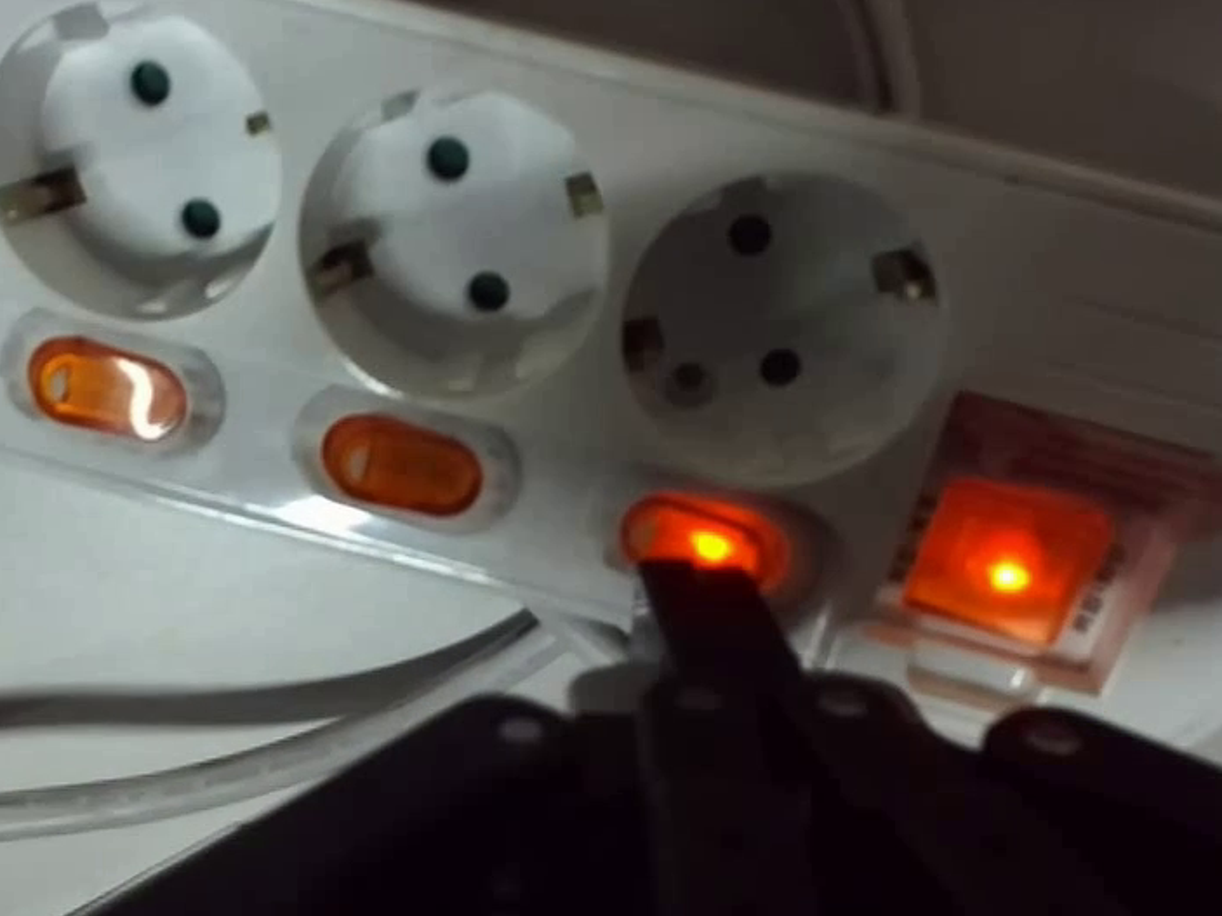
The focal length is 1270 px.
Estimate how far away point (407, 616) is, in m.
0.235
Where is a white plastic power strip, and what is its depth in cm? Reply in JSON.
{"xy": [1132, 306], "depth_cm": 15.4}
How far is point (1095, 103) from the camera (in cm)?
19.6
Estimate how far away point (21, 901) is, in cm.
26.4
